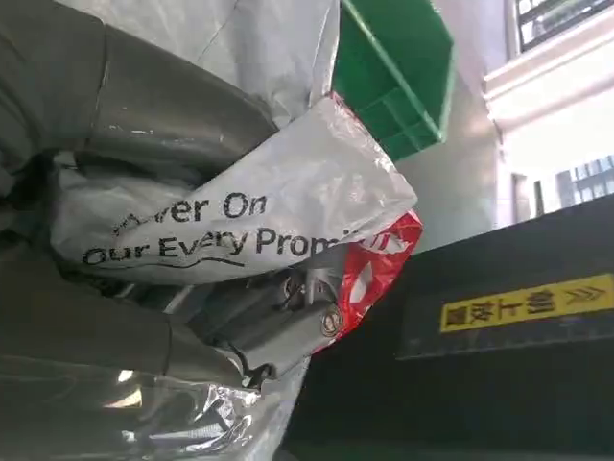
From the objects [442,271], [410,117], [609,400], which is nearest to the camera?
[609,400]

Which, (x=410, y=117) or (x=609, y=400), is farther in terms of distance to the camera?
(x=410, y=117)

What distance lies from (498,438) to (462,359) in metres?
0.047

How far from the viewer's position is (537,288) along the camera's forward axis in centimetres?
23.1

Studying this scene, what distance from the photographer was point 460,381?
0.225 metres

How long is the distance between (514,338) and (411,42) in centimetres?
54.7

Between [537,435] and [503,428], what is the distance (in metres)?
0.015

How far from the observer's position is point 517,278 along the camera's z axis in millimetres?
244

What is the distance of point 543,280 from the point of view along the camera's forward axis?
23.1cm

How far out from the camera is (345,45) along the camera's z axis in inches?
17.18

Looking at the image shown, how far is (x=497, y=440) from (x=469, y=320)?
0.231ft

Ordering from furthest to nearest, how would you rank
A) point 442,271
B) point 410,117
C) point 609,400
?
point 410,117, point 442,271, point 609,400

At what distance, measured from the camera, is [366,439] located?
0.240 m

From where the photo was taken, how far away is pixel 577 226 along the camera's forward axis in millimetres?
240

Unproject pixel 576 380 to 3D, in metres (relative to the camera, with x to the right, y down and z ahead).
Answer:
(0.123, 0.069, 0.188)

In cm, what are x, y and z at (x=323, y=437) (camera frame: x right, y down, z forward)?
(1.1, 13.2, 26.3)

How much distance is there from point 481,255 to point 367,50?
0.262m

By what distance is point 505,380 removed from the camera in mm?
209

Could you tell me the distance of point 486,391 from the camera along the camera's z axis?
0.695 feet

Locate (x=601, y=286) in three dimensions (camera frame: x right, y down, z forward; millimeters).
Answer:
(148, 28, 208)

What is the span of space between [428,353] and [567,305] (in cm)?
8.0
